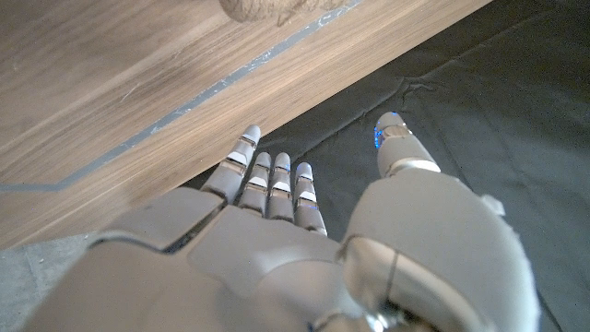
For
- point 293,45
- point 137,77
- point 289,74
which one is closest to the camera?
point 137,77

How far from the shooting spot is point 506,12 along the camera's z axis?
0.474m

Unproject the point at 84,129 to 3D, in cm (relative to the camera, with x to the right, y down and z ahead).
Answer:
(-23.5, -4.4, 22.5)

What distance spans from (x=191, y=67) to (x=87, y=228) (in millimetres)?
503

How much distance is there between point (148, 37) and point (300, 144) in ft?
1.236

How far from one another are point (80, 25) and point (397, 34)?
46.4 centimetres

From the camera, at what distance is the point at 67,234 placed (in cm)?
45.4

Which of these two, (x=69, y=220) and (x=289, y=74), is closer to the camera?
(x=289, y=74)

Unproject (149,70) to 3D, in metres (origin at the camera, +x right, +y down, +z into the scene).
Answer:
(-0.147, -0.094, 0.202)

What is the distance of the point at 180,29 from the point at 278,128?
0.355 metres

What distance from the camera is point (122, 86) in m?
0.201

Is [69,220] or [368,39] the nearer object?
[368,39]

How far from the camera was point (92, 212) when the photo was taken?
0.415 metres

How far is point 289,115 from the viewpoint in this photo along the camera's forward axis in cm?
49.6

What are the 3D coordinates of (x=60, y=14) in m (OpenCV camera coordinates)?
(-0.156, -0.096, 0.134)

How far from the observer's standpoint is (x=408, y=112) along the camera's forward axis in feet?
1.591

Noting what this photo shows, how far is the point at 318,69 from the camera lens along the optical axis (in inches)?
14.51

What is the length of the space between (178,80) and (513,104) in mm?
653

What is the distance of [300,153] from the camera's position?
52.4cm

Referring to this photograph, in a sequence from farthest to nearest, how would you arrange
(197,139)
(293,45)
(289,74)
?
(197,139) → (289,74) → (293,45)

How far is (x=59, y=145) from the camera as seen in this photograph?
0.227 meters

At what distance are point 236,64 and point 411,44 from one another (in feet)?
1.428

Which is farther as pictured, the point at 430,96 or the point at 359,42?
the point at 430,96
